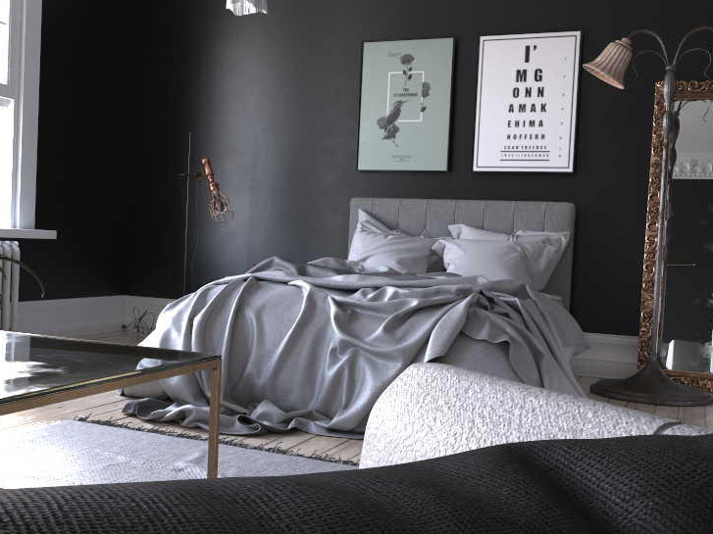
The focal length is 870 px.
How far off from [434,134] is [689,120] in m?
1.87

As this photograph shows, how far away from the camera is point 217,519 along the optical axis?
31 cm

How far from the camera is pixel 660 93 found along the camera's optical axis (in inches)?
252

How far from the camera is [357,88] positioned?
729 cm

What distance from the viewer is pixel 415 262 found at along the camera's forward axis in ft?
21.2

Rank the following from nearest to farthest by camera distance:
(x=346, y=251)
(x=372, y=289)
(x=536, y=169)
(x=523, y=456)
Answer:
(x=523, y=456) → (x=372, y=289) → (x=536, y=169) → (x=346, y=251)

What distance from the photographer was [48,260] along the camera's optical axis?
7.16 m

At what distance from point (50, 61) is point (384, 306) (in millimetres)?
4235

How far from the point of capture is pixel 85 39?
746 centimetres

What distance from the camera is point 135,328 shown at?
8.06m

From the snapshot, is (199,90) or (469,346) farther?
(199,90)

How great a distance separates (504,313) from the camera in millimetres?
4339

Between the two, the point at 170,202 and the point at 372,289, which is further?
the point at 170,202

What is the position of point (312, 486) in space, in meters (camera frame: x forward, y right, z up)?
(0.36, -0.02, -0.09)

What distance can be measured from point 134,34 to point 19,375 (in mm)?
6635

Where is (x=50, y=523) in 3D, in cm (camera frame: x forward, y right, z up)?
(28, -10, -8)

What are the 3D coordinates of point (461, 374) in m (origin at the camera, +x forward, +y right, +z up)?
(0.85, 0.10, -0.11)

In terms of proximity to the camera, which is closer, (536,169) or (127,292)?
(536,169)

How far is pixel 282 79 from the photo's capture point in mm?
7542

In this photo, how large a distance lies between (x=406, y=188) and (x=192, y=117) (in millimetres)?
2155

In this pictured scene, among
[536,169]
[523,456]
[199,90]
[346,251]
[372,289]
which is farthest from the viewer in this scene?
[199,90]

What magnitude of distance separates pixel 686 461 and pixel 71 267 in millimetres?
7508

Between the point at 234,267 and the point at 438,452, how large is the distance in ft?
23.1
